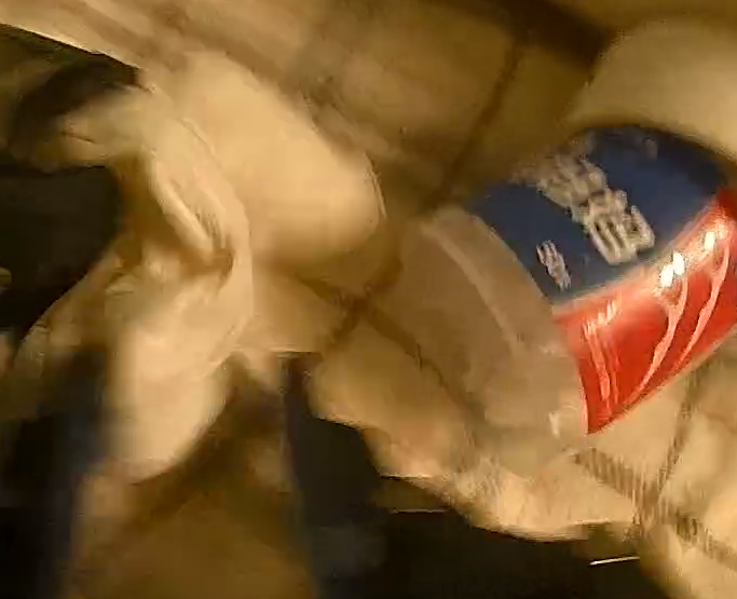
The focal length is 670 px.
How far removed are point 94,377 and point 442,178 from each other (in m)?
0.087

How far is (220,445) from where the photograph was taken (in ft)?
0.404

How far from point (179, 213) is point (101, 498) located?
0.186 feet

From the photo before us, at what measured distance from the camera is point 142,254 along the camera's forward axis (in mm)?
108

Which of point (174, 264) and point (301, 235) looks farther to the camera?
point (301, 235)

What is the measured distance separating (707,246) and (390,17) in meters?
0.097

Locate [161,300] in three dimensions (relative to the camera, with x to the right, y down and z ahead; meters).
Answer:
(-0.035, 0.001, 0.108)

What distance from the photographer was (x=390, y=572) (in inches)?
3.03

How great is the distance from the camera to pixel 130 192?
0.105 meters

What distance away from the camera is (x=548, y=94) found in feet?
0.508

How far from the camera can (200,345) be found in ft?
0.369

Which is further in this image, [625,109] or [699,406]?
[699,406]

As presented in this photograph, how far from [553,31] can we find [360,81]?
51 millimetres

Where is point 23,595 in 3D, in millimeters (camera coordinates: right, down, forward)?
(-34, 34, 60)

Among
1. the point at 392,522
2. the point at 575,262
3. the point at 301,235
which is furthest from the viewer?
the point at 301,235

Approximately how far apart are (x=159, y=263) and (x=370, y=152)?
2.39 inches

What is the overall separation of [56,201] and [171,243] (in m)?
0.021

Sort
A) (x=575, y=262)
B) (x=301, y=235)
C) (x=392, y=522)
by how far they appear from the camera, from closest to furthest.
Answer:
(x=392, y=522) → (x=575, y=262) → (x=301, y=235)

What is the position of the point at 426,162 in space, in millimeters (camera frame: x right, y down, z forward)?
(14, -30, 149)

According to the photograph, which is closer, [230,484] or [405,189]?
[230,484]

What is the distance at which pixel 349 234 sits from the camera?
0.137 meters

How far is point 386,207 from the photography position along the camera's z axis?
14.4 centimetres

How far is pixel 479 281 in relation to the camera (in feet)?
0.343
